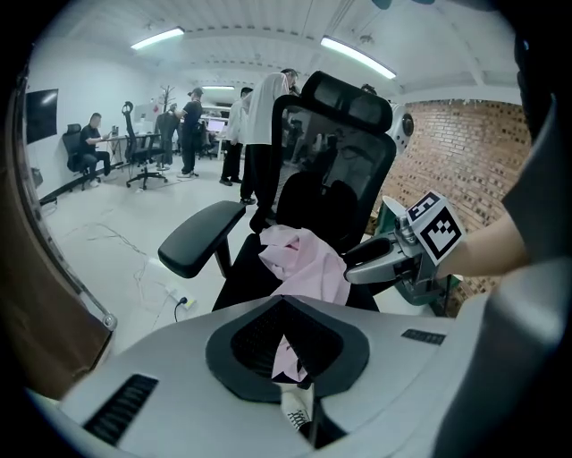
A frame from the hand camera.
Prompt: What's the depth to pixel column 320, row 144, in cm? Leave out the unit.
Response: 44.7

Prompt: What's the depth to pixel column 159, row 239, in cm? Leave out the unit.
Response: 89.3

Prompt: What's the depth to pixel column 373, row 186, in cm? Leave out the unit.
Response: 47.1

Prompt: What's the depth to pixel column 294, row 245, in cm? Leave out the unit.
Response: 41.1

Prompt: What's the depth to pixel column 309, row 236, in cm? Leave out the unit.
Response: 41.9

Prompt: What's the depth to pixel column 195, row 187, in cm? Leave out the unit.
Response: 187.0

